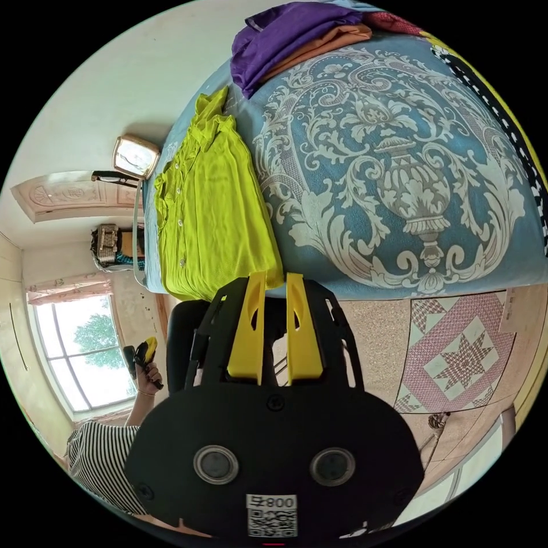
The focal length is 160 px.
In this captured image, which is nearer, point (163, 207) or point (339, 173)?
point (339, 173)

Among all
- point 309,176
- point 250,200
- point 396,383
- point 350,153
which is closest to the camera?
point 350,153

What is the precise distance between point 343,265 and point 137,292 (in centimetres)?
412.3

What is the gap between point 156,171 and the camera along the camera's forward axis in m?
0.923

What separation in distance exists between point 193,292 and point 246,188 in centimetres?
36.9

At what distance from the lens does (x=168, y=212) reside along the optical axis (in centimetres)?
64.9

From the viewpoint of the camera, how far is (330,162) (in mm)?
176

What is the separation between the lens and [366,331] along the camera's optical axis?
722 mm

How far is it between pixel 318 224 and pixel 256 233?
10.7 centimetres

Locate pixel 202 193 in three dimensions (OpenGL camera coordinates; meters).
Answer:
(-0.201, 0.226, -0.397)

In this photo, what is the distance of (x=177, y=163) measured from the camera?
55.3 cm

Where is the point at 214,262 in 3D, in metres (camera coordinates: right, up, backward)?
(-0.133, 0.026, -0.349)

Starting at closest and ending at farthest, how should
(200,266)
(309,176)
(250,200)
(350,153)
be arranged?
(350,153) < (309,176) < (250,200) < (200,266)

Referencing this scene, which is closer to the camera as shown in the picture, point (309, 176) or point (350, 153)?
point (350, 153)

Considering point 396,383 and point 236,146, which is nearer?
point 236,146

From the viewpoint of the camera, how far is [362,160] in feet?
0.489

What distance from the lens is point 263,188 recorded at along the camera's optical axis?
259mm

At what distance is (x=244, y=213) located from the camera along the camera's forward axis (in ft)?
0.892

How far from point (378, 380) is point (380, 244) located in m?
0.957

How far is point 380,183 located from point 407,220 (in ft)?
0.168

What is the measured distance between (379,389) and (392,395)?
0.103 meters

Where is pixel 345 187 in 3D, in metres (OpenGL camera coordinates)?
(0.086, 0.106, -0.168)

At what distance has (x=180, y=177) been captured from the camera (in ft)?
1.749
